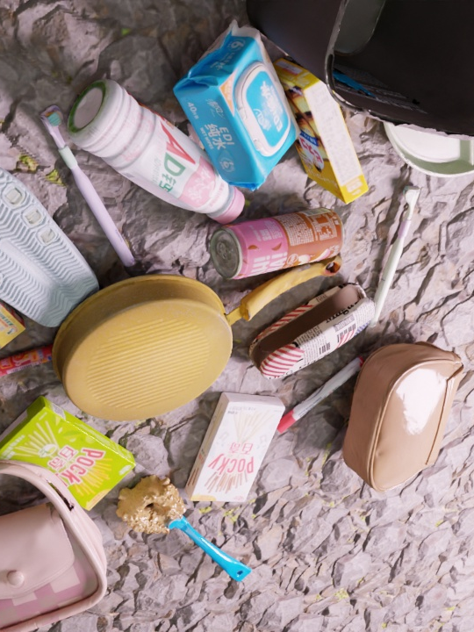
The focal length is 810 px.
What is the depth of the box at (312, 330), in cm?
96.8
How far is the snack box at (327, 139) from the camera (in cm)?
81.9
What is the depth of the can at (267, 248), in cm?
86.9
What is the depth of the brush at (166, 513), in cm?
107.0
